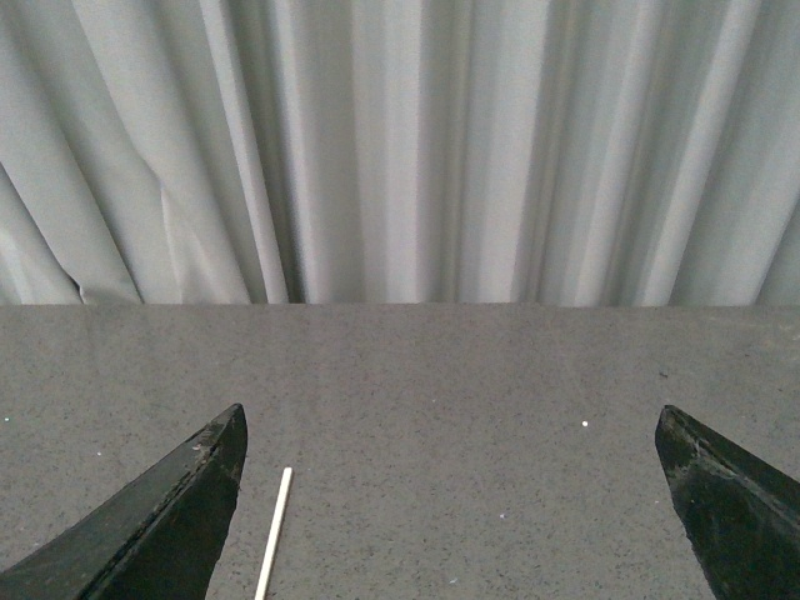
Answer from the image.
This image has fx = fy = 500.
gripper line to the stick seen at (288, 471), vertical (wrist cam):
11.0 inches down
forward gap from the fingertips along the tool axis to the stick seen at (288, 471):
9.2 inches
the stick seen at (288, 471) lateral displacement from the jaws:
4.3 inches to the left
